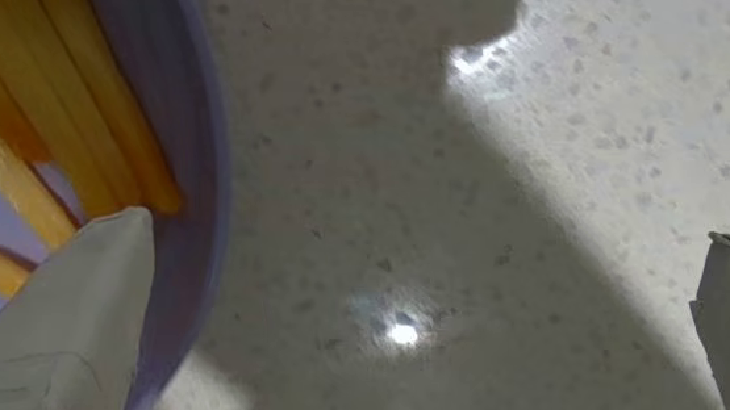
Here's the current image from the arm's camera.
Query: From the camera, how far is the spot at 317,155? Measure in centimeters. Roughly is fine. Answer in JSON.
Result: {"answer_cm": 21}
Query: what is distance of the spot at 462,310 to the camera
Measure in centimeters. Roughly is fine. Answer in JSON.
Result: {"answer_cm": 23}
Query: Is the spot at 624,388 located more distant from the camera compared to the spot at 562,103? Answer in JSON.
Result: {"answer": true}
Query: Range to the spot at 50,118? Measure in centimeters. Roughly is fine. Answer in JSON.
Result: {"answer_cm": 19}
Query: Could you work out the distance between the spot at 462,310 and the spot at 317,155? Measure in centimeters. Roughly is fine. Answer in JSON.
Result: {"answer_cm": 6}
